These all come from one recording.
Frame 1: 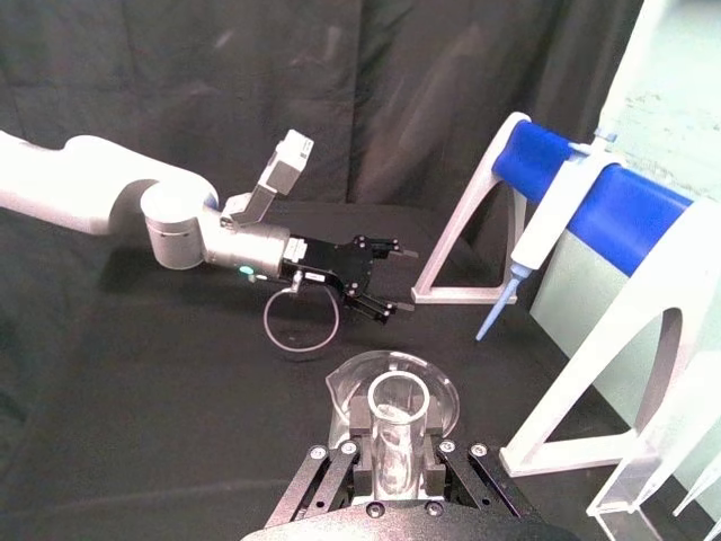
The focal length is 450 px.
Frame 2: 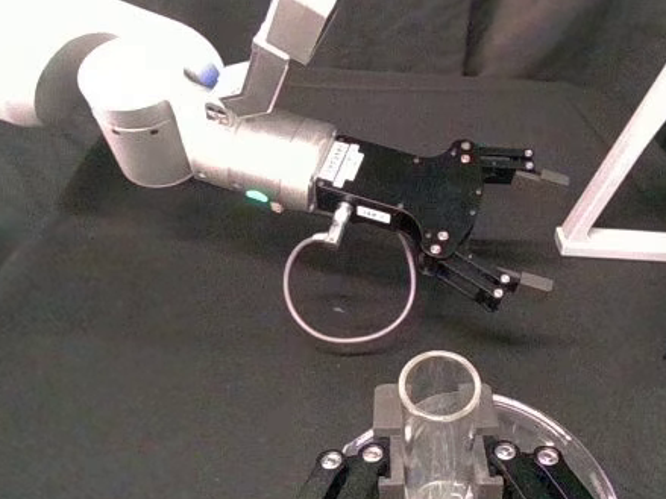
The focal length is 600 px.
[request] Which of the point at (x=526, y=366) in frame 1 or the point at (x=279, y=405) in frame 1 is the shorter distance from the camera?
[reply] The point at (x=279, y=405) in frame 1.
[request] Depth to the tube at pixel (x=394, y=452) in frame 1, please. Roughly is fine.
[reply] About 0.16 m.
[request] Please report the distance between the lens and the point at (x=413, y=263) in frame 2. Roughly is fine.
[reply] About 0.39 m.
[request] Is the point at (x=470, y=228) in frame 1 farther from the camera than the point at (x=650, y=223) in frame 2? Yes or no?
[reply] Yes.
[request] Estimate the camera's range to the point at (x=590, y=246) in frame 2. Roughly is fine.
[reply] About 0.49 m.
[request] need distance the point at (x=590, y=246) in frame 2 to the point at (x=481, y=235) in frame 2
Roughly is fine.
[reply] About 0.09 m.
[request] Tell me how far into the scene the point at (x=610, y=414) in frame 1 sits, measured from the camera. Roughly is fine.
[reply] About 0.51 m.
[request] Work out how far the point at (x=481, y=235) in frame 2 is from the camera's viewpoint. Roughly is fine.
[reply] About 0.51 m.
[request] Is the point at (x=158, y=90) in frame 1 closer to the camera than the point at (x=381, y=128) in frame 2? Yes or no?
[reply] No.
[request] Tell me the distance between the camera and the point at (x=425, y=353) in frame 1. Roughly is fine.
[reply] About 0.56 m.
